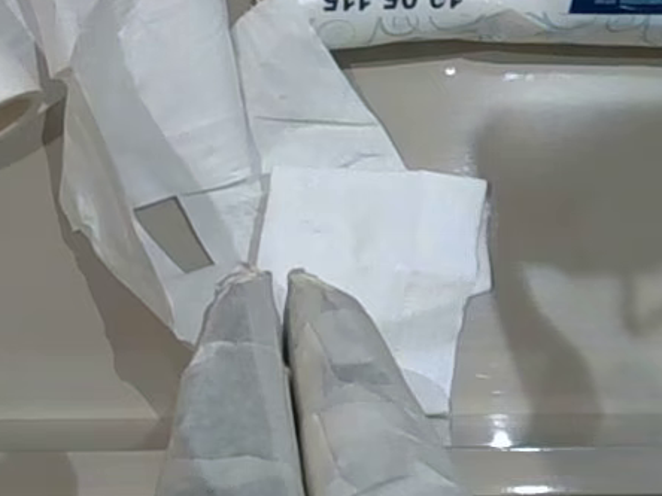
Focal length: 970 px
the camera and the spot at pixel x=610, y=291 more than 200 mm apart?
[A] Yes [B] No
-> [A] Yes
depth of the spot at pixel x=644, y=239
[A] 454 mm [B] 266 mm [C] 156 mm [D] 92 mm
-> [A] 454 mm
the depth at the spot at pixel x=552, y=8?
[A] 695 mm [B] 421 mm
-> [B] 421 mm
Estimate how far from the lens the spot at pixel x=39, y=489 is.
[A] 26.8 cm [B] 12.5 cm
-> [A] 26.8 cm
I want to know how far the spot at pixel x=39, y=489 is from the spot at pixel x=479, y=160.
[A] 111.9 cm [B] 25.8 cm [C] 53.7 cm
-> [B] 25.8 cm
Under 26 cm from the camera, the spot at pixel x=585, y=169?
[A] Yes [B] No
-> [B] No
